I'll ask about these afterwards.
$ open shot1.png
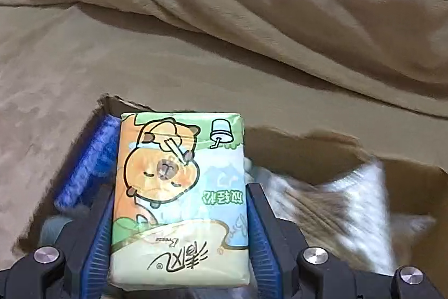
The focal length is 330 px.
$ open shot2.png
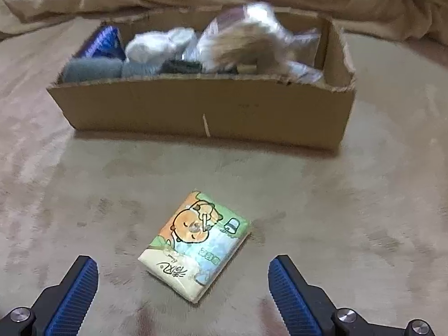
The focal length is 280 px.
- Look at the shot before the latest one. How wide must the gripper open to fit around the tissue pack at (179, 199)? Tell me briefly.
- Somewhere near 0.043 m.
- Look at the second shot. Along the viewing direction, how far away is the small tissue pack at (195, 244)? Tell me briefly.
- Its depth is about 0.173 m.
